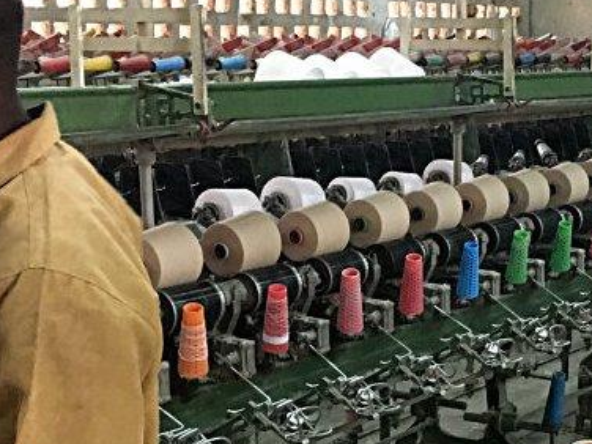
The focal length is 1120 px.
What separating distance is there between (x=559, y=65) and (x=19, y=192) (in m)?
7.73

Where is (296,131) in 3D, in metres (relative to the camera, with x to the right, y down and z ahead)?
(0.01, -0.29, 3.71)

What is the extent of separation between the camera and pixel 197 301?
3093 millimetres

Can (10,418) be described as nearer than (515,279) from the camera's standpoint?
Yes

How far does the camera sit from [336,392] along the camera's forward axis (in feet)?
11.0

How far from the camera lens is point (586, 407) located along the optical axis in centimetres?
481

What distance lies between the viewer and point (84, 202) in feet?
3.78

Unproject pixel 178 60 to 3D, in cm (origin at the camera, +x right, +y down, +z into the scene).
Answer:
(-35, -49, 352)

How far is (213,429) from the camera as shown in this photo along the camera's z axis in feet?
10.6

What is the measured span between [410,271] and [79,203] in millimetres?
2568

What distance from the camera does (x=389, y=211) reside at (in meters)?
3.56

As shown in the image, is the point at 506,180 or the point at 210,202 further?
the point at 506,180

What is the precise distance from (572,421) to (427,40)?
6.57 ft

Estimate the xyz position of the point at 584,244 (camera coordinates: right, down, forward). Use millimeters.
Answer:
(1255, 97, 4770)

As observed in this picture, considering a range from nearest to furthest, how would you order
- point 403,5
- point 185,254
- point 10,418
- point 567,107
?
1. point 10,418
2. point 185,254
3. point 567,107
4. point 403,5

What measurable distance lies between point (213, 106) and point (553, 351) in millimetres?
1779

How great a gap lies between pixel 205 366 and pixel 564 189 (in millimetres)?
2096

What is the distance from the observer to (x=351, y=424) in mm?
3442

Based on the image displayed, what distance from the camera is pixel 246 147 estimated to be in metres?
4.35

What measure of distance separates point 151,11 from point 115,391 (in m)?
2.14

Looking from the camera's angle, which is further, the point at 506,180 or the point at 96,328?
the point at 506,180

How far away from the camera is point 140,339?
43.8 inches

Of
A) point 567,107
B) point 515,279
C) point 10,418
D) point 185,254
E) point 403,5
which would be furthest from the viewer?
point 403,5
